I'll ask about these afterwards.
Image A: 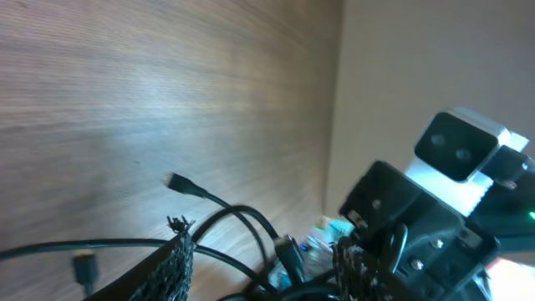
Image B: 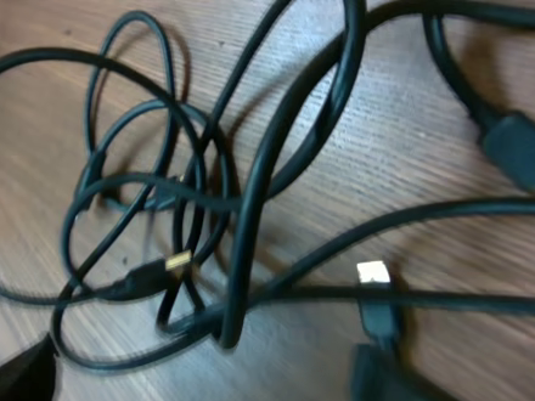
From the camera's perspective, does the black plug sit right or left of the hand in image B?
right

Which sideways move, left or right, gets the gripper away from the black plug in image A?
right

